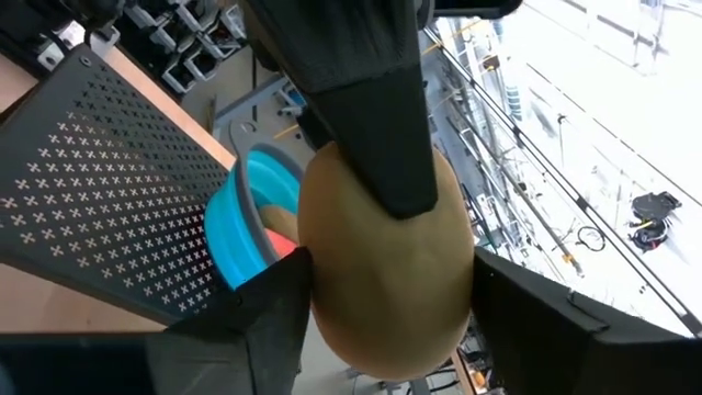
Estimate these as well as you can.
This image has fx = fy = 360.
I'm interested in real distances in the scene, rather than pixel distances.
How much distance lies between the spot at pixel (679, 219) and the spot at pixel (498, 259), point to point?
They're about 412.8 centimeters apart.
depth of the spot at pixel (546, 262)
Approximately 448.4 centimeters.
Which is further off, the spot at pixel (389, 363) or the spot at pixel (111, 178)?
It's the spot at pixel (111, 178).
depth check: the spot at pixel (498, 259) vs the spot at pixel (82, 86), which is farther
Farther: the spot at pixel (82, 86)
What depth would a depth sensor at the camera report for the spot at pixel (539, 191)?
Depth: 443.3 centimeters.
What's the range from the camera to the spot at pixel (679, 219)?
Roughly 308.5 centimeters.
